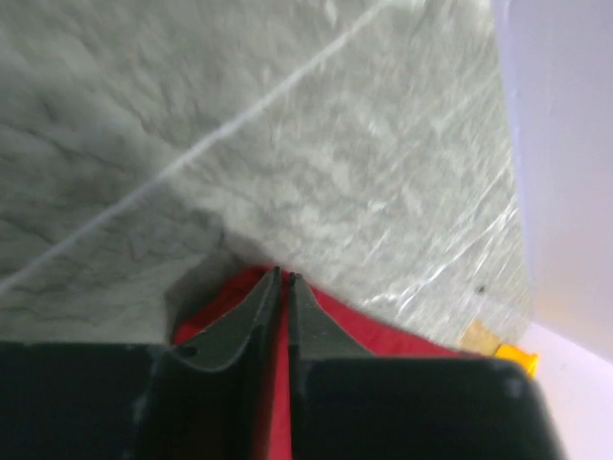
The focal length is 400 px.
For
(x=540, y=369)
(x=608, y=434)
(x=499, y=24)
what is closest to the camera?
(x=499, y=24)

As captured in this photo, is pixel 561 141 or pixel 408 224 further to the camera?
pixel 561 141

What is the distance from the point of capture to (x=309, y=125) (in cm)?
15.4

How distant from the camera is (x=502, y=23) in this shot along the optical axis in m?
0.222

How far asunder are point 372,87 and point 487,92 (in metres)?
0.119

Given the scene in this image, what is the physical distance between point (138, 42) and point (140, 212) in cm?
4.8

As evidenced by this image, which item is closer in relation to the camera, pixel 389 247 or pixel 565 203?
pixel 389 247

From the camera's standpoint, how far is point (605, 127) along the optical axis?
0.814 ft

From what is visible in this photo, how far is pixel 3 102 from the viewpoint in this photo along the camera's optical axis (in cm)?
8.6

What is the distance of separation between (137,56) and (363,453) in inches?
4.19

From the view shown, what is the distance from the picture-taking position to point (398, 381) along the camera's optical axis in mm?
32

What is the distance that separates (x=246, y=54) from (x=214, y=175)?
40 mm

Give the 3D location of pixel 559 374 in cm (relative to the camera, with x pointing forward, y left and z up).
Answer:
(89.7, -57.7, -33.1)

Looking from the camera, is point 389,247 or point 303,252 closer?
point 303,252

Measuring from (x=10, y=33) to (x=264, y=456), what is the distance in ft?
0.371

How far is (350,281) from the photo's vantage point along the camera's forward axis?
23.2cm

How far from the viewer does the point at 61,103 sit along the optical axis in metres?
0.094

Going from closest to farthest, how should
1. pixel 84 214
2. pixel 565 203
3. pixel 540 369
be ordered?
pixel 84 214 < pixel 565 203 < pixel 540 369

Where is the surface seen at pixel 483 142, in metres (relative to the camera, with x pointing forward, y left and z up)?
(0.278, -0.125, 0.062)

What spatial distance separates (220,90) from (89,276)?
0.070m

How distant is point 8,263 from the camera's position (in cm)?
10.1

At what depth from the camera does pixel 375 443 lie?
1.16 inches

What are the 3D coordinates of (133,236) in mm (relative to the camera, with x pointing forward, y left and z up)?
(122, 54, -2)
